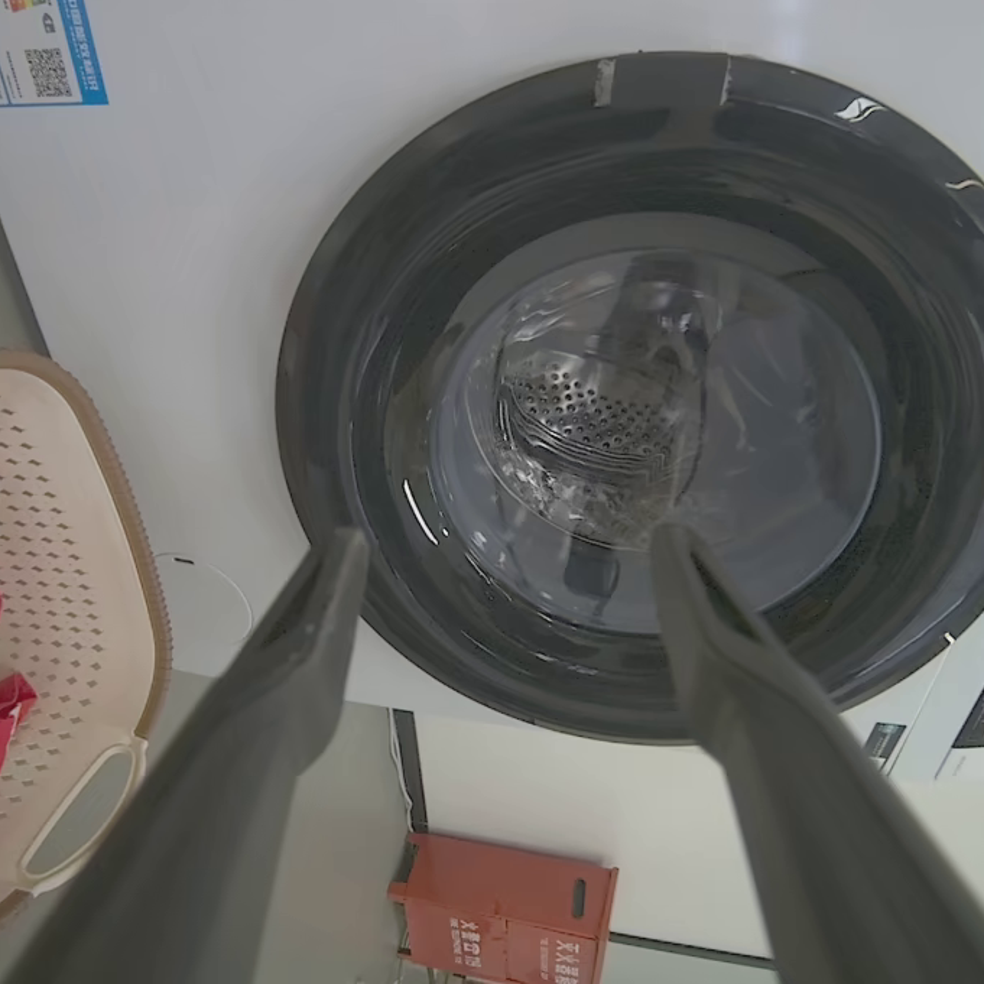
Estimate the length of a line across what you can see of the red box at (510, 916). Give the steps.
True span ≈ 43.7 cm
Edge pixels: (390, 894), (605, 935)
Apparent span = sqrt((605 - 390)^2 + (935 - 894)^2) = 219 px
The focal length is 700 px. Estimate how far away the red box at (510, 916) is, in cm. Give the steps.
Depth = focal length * true span / apparent span = 700 * 43.7 / 219 = 139.7 cm
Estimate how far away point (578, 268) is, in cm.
41.9
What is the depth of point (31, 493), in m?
0.456
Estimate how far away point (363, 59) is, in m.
0.370
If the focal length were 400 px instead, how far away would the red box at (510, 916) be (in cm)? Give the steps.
Depth = focal length * true span / apparent span = 400 * 43.7 / 219 = 79.8 cm
